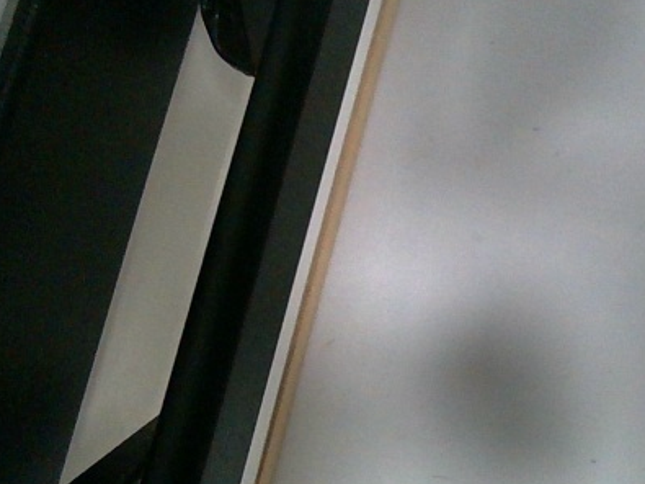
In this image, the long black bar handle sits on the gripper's left.
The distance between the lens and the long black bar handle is 2.8 inches.
